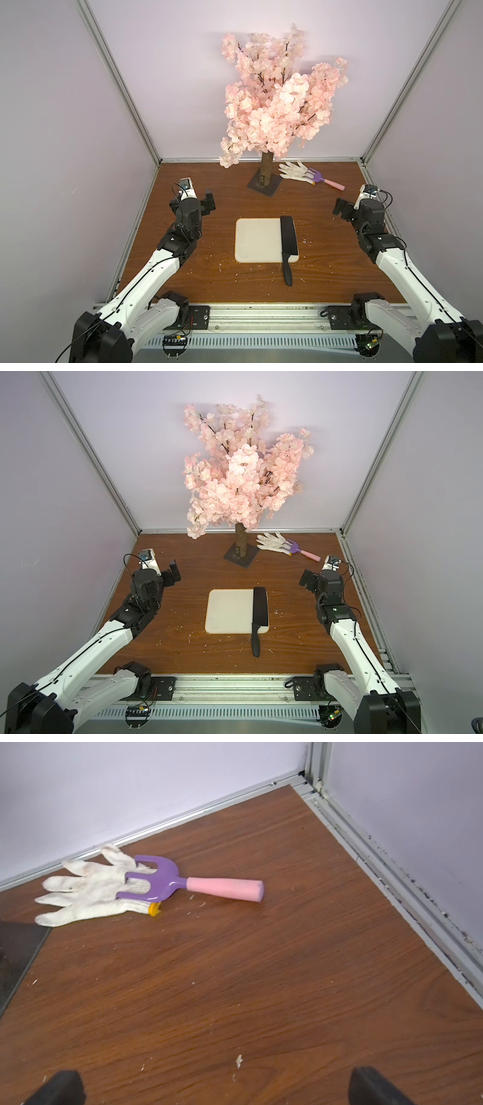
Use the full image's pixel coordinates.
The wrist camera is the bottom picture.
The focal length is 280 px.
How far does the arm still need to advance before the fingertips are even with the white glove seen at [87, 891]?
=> 13.5 in
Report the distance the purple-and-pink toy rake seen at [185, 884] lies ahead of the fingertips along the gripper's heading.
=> 12.2 in
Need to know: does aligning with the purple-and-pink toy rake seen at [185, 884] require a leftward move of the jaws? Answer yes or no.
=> yes
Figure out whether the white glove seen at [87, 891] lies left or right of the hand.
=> left
